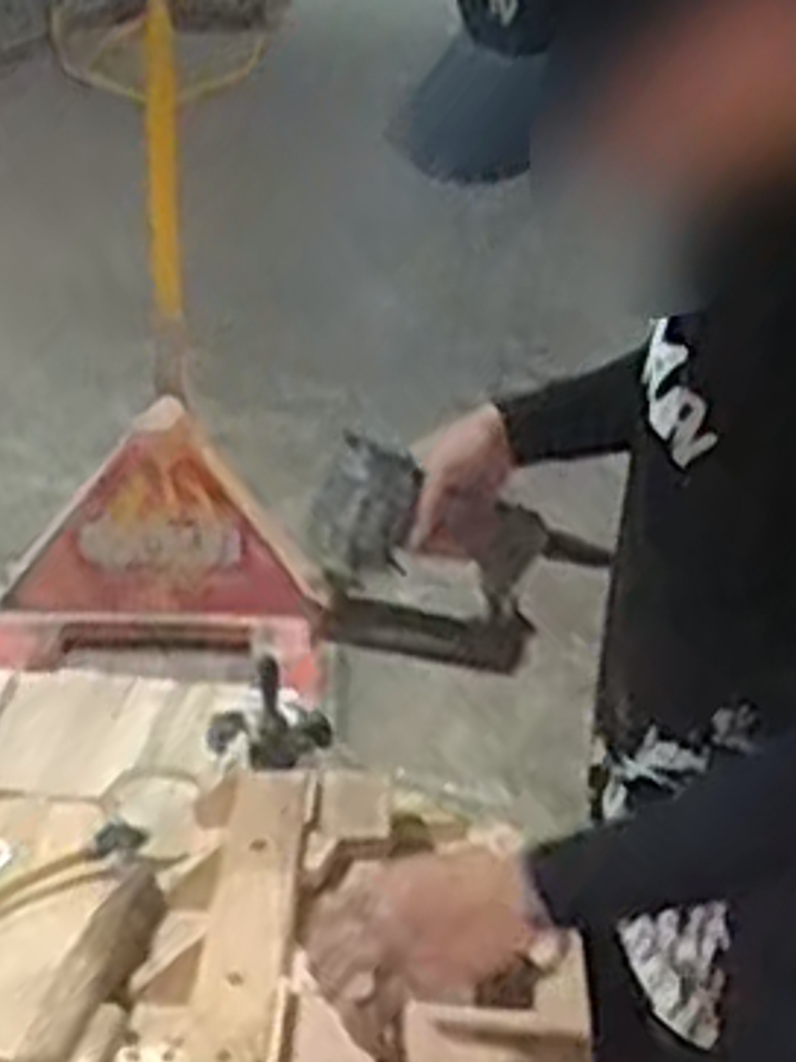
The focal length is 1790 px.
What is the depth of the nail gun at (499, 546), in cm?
152.2
